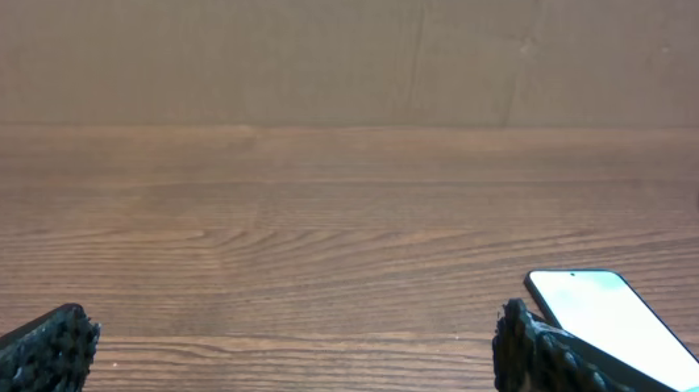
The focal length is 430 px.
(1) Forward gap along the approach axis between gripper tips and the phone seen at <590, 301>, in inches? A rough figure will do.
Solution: 7
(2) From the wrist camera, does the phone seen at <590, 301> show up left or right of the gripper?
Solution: right
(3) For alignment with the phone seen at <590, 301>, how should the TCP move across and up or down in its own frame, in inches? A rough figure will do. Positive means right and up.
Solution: 9, -6
